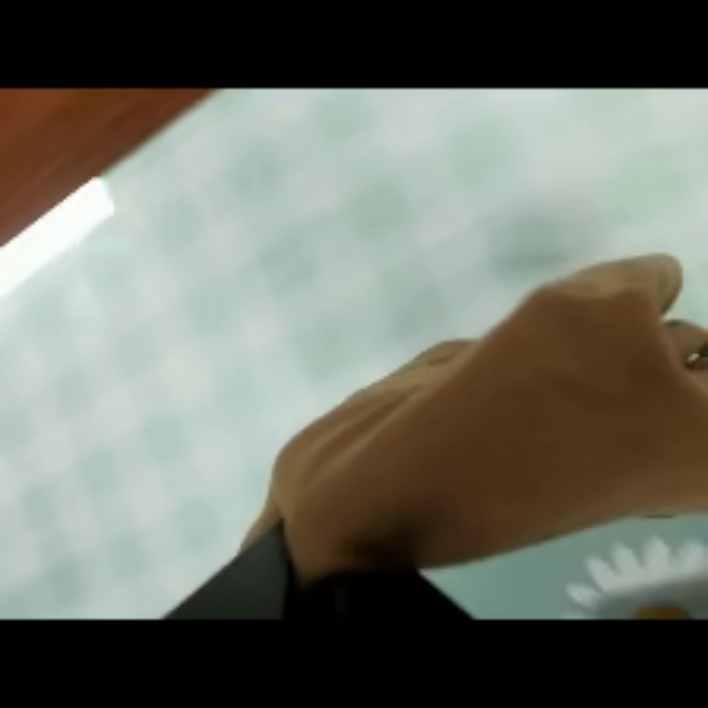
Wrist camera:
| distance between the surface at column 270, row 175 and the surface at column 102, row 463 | 28.8 cm |
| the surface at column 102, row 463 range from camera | 64.1 cm |
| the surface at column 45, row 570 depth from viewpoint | 67.2 cm |
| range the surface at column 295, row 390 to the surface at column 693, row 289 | 28.1 cm |
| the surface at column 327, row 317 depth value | 54.9 cm |
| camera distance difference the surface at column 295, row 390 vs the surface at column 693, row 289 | 11.8 cm |
